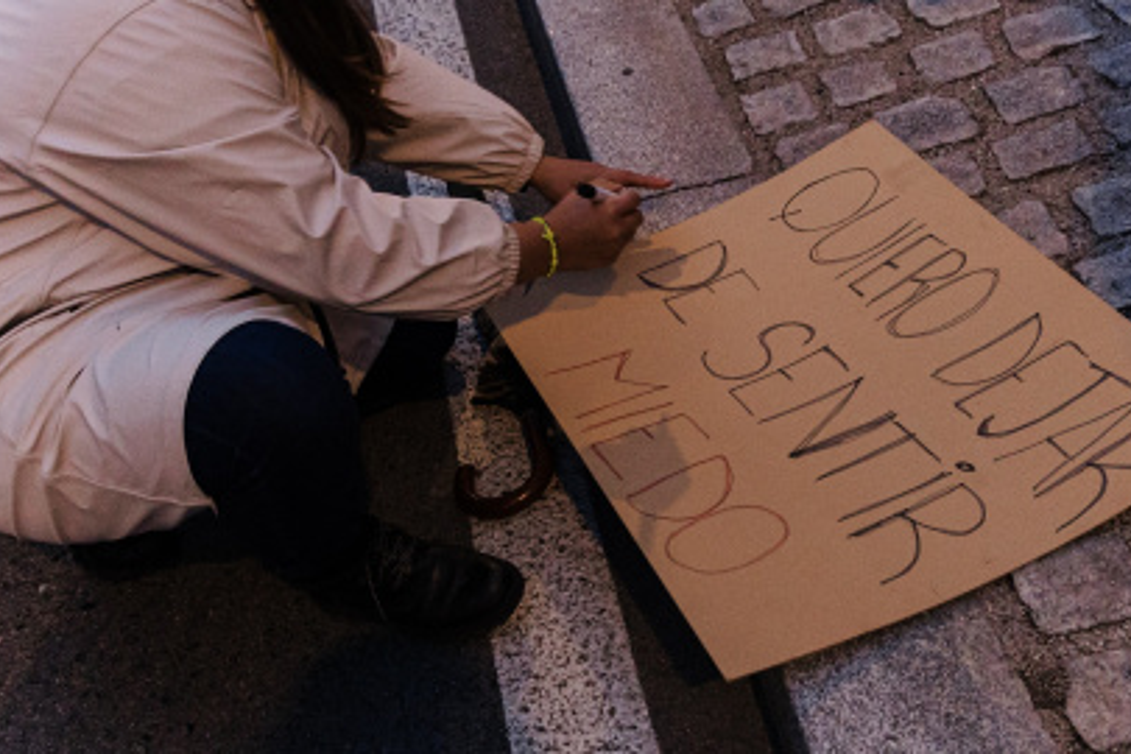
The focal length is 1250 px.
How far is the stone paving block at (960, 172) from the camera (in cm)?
249.7
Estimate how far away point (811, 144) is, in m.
2.680
